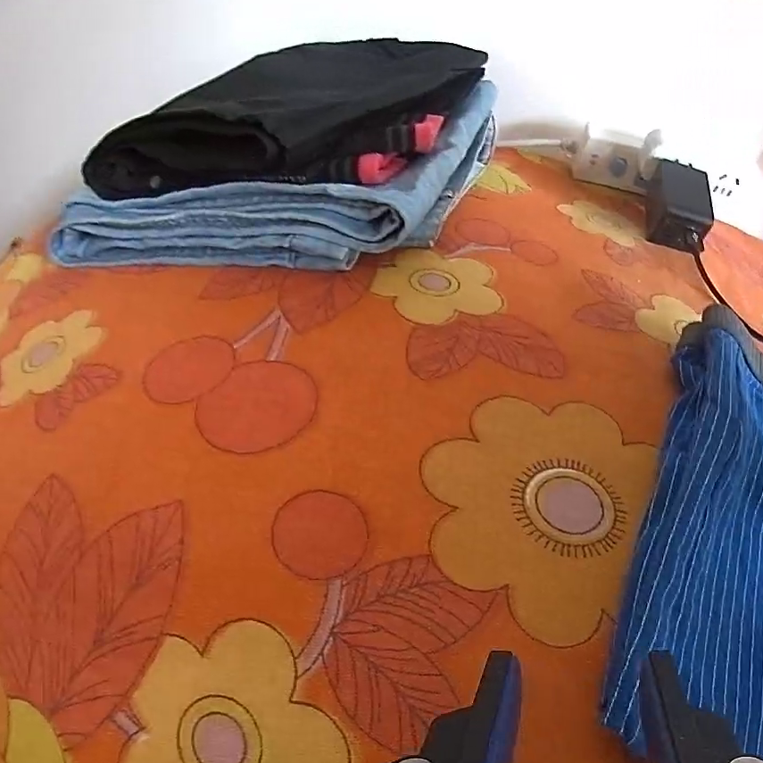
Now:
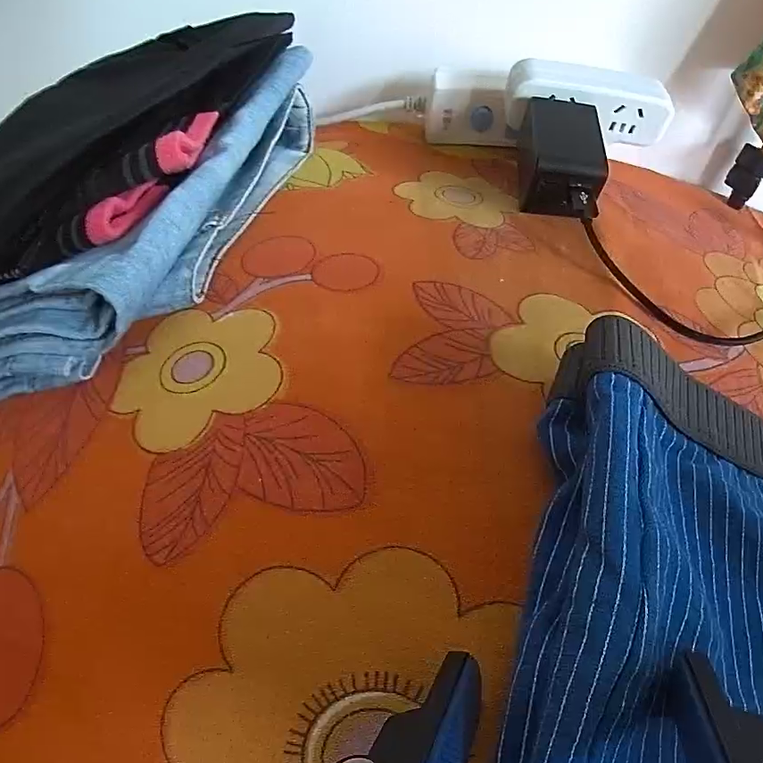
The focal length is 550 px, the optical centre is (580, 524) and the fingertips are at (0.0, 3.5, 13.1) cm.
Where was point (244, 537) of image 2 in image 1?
[486, 377]
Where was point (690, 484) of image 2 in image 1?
out of view
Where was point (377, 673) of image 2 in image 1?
[573, 460]
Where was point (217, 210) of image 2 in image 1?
[450, 186]
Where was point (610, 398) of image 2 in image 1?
[721, 341]
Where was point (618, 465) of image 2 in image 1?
[729, 378]
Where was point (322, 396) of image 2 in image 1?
[531, 318]
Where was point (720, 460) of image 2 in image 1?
out of view
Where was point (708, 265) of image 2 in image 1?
out of view
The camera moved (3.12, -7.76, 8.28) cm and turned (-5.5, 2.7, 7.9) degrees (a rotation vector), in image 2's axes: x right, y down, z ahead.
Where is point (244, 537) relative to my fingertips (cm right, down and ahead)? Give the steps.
Match in image 1: (486, 377)
Lens distortion: significant, but it mostly cancels in the depth
With the camera's turn undone = (486, 377) rotated by (5.5, -2.7, -7.9) degrees = (432, 334)
Disparity in y = 334 − 537 = -203 px
Pixels from centre = 334 − 524 = -190 px
Depth = (focal length × move down − pixels from centre × move ahead) / disparity = (550 × (-7.76) − (-190) × 8.28) / (-203) = (-4268 − (-1573.2)) / (-203) = -2694.8 / (-203) = 13.3 cm
Right of the camera ≈ -9.4 cm
Down from the camera ≈ 0.4 cm
Offset = (right, down, depth) − fingertips = (-9.4, 0.4, 13.3) − (0.0, 3.5, 13.1) = (-9.4, -3.1, 0.2) cm
Between the fingers? no
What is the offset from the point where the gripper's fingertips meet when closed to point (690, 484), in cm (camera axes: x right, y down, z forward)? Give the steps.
Match in image 1: out of view, so can't triangulate
Depth by eye ≈ 15.4 cm
Right of the camera = (x − centre x) × depth / focal length = (690 − 580) × 15.4 / 550 = 3.1 cm
Down from the camera = (y − centre y) × depth / focal length = (484 − 524) × 15.4 / 550 = -1.1 cm
Offset = (right, down, depth) − fingertips = (3.1, -1.1, 15.4) − (0.0, 3.5, 13.1) = (3.1, -4.6, 2.3) cm
Between the fingers? no
